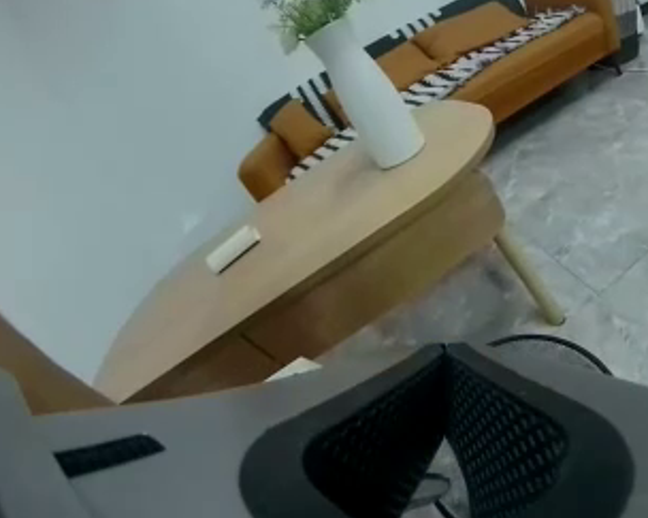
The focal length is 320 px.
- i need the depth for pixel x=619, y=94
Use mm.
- 853 mm
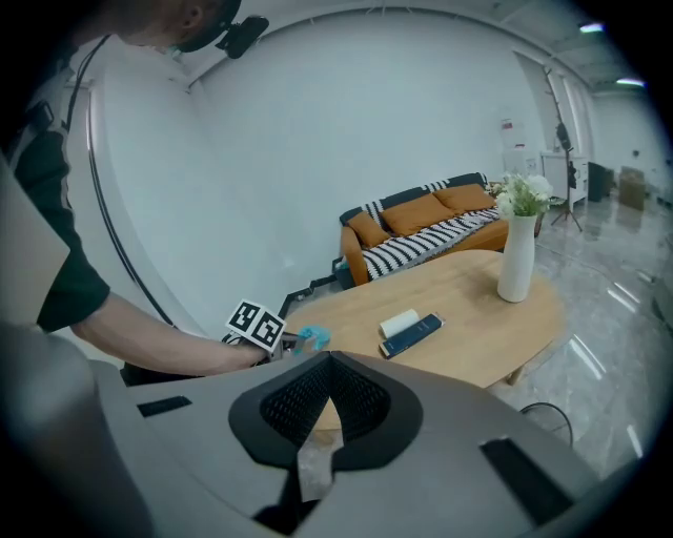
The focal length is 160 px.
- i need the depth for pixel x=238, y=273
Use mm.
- 1126 mm
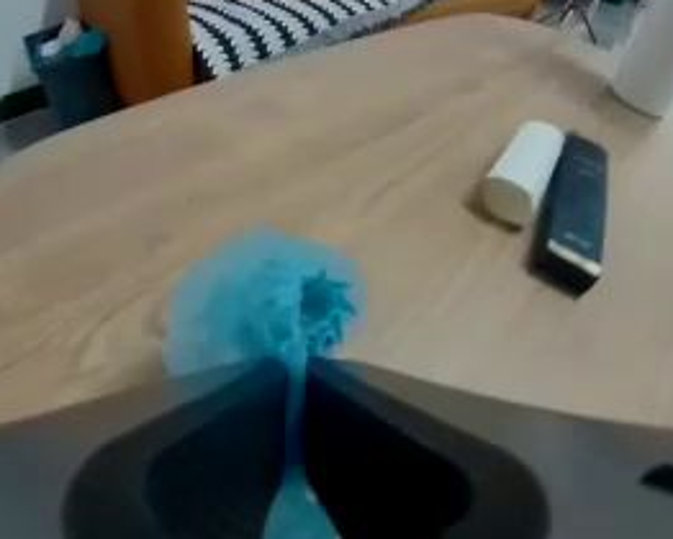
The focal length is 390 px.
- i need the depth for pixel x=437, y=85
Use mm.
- 400 mm
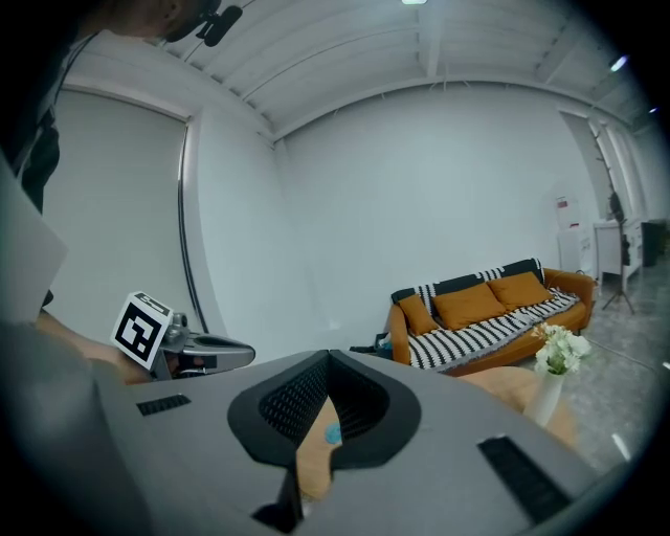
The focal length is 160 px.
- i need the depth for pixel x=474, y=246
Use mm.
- 1150 mm
